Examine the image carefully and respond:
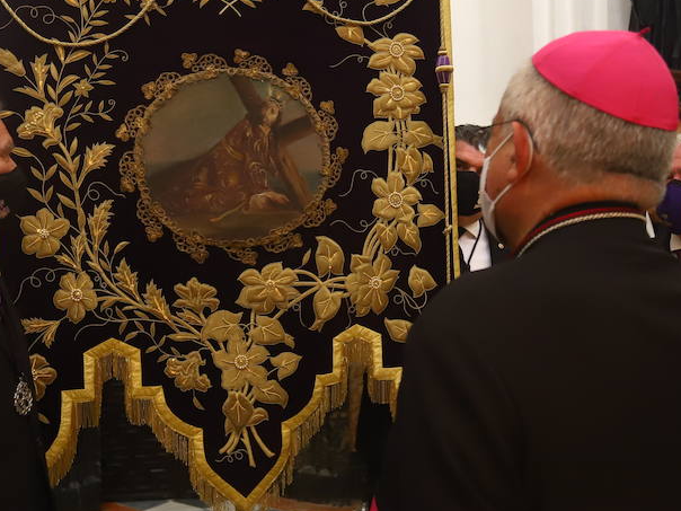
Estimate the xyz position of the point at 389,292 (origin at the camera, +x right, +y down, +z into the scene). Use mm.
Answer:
(150, 116, 2309)

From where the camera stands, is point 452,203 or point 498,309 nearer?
point 498,309

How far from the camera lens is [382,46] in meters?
2.31

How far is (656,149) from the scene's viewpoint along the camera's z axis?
109cm

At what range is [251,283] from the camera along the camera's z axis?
2.19 meters

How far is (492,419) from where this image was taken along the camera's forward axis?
945 millimetres

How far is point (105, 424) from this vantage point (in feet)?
14.3

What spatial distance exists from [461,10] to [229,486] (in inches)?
145

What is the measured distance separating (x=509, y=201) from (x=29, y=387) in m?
1.22

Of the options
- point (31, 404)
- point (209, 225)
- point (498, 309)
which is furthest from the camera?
point (209, 225)

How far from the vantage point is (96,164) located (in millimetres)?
2068

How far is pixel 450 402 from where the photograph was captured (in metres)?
0.96

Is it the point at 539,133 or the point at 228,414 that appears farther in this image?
the point at 228,414

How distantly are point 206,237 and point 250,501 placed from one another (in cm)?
81

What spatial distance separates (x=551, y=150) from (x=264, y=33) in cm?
138

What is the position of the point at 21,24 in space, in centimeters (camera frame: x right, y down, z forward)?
(-93, -68, 203)

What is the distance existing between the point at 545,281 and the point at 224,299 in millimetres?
1353

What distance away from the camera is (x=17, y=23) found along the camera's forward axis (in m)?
2.03

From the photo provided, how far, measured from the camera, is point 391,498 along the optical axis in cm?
117

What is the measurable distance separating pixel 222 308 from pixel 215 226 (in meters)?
0.25

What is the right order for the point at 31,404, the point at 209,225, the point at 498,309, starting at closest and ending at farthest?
1. the point at 498,309
2. the point at 31,404
3. the point at 209,225

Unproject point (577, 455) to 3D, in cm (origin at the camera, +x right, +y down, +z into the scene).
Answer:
(31, 26, 98)

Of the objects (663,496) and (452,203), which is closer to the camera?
(663,496)
